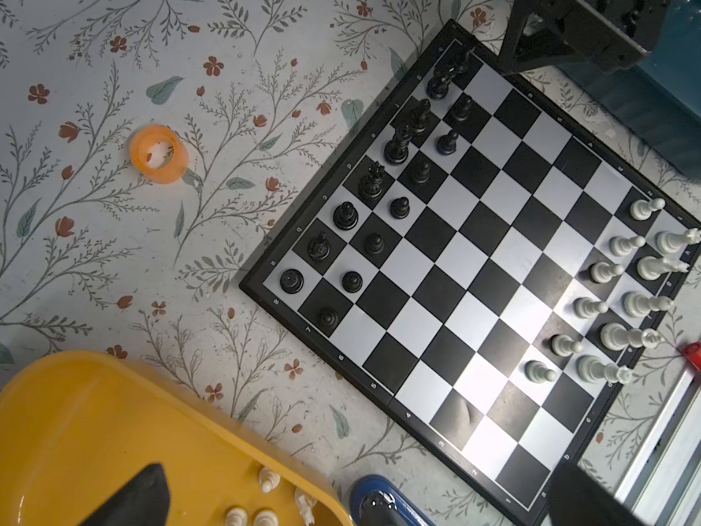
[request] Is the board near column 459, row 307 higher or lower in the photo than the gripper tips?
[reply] Higher.
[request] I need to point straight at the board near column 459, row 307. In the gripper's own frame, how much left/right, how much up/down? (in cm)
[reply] Right 8.3 cm, down 8.0 cm.
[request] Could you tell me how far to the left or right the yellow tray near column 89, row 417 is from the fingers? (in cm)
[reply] Left 19.7 cm.
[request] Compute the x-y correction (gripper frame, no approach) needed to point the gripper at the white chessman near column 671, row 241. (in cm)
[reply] Right 26.0 cm, down 4.1 cm.
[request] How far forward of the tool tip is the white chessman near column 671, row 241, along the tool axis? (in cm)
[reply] Approx. 22.7 cm.
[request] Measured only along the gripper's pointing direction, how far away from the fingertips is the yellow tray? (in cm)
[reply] Approx. 15.1 cm.
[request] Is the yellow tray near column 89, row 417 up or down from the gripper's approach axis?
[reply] Down.
